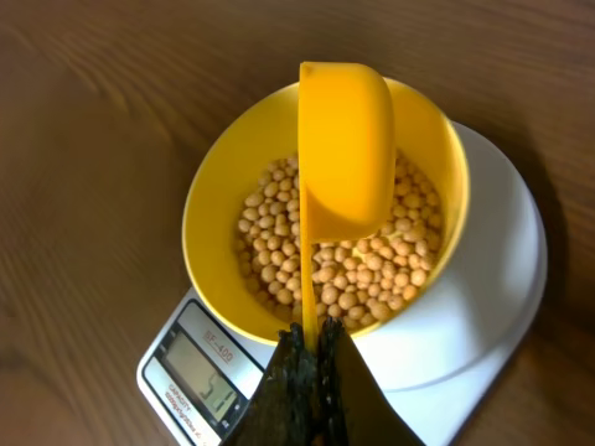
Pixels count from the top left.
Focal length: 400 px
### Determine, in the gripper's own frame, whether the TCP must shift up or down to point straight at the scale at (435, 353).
Down

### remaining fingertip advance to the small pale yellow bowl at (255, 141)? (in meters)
~0.125 m

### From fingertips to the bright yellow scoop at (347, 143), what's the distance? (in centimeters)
~6.3 cm

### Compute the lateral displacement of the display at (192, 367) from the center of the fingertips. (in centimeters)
Left by 6.1 cm

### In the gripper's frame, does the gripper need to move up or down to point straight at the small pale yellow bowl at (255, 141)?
Up

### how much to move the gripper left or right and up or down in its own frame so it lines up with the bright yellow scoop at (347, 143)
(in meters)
Right by 0.013 m; up by 0.043 m

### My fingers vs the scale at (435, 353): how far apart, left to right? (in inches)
Right by 2.1 in

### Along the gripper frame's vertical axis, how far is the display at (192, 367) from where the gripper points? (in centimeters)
Down by 9.4 cm

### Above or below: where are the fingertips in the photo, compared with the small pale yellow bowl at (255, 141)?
Below

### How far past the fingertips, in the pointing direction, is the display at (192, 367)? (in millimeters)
~95 mm

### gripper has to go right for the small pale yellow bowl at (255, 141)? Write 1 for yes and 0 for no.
0

